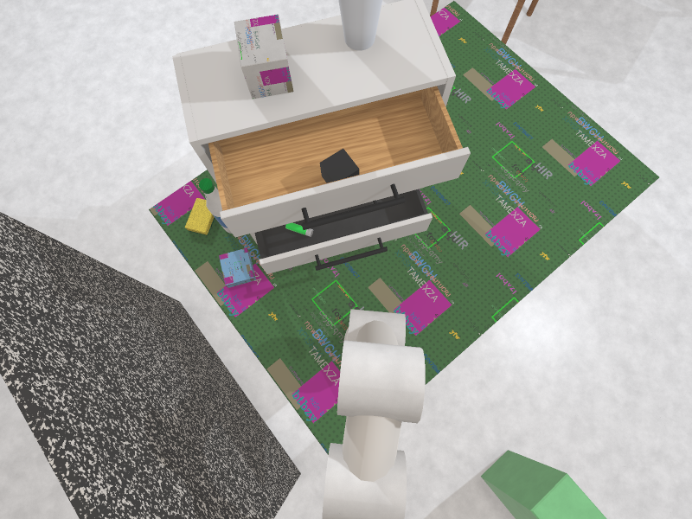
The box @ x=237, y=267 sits 1.089 m from the camera.
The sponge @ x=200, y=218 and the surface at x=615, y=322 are 1.667 m apart.
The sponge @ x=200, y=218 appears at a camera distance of 1.134 m.
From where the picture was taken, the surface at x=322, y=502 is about 1.565 m away.
